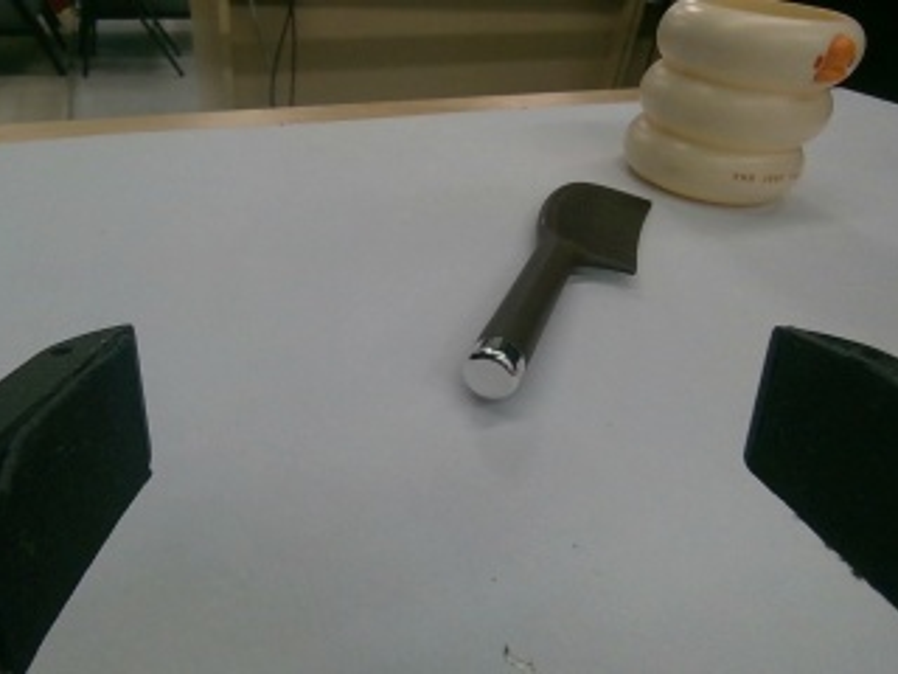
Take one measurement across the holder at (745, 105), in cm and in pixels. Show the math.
Actual span ≈ 9.8 cm
Edge pixels: (648, 70), (825, 124)
Span in the image = √((825 − 648)² + (124 − 70)²) = 185 px
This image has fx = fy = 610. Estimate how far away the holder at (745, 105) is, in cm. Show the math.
Depth = focal length × actual span / span in the image = 610 × 9.8 / 185 = 32.3 cm
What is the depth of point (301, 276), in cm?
26.0
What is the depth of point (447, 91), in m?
1.612
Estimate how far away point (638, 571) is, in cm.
15.9
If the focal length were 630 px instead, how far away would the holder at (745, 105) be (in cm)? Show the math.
Depth = focal length × actual span / span in the image = 630 × 9.8 / 185 = 33.4 cm
